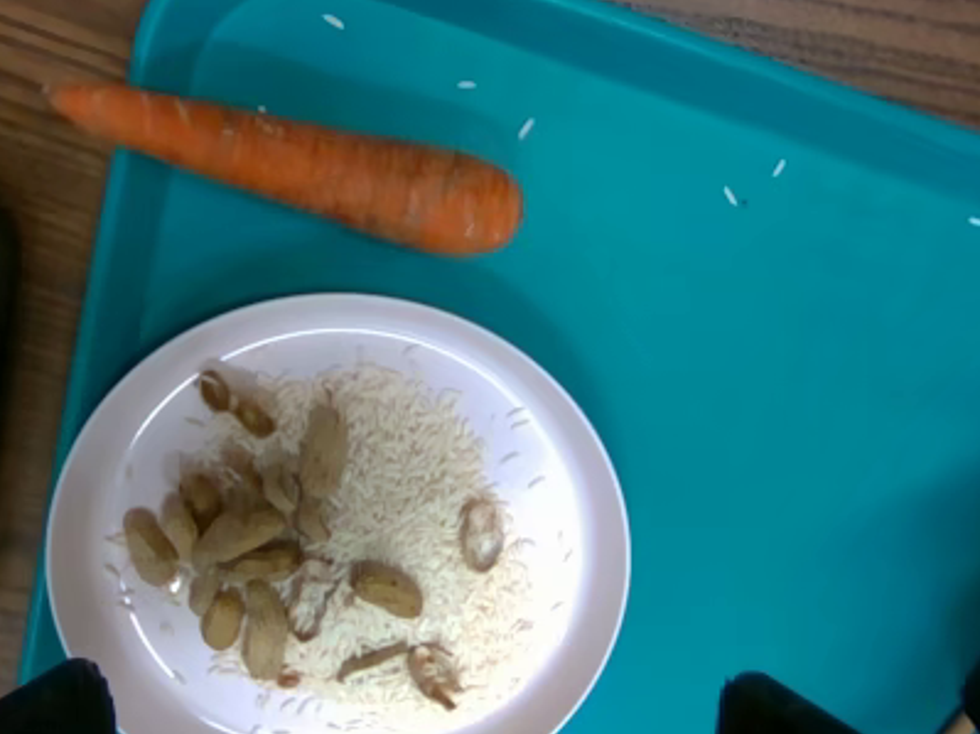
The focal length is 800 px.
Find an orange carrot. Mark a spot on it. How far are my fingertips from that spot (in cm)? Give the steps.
Where the fingertips would meet: pixel (409, 704), depth ~ 9.5 cm
Orange carrot: pixel (295, 170), depth ~ 21.4 cm
Forward = object depth - fingertip depth = 21.4 - 9.5 = 11.9 cm
Right of the fingertips ~ -3.2 cm
Down from the fingertips ~ -10.1 cm
Total distance = sqrt(forward**2 + right**2 + down**2) = sqrt(11.9**2 + (-3.2)**2 + (-10.1)**2) = 15.9 cm
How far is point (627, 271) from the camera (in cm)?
25.4
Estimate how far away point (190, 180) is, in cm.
23.8
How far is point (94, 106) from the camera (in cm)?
20.7
